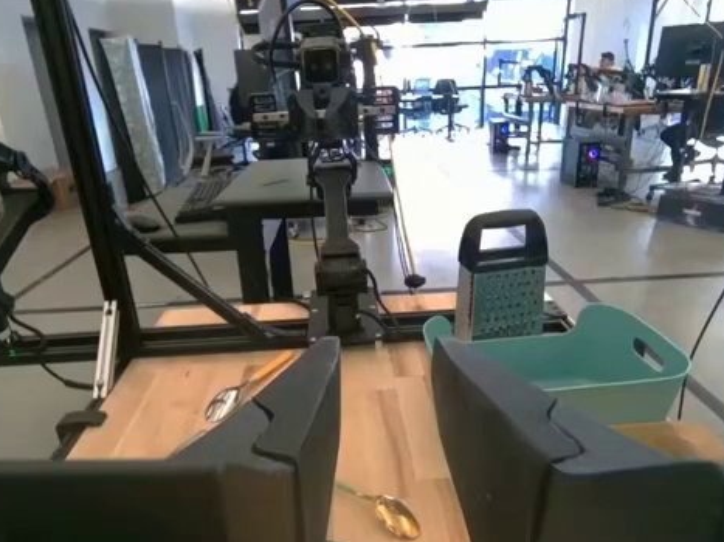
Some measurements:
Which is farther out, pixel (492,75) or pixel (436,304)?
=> pixel (492,75)
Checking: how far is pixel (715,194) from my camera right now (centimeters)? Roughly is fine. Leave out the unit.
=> 392
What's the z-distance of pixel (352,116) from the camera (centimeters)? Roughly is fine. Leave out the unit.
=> 59
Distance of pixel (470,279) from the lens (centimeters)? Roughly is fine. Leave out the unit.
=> 67
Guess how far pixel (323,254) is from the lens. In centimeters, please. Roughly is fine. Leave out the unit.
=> 80
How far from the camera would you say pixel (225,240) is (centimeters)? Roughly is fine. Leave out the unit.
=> 127
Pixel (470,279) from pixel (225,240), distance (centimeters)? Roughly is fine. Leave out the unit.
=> 78
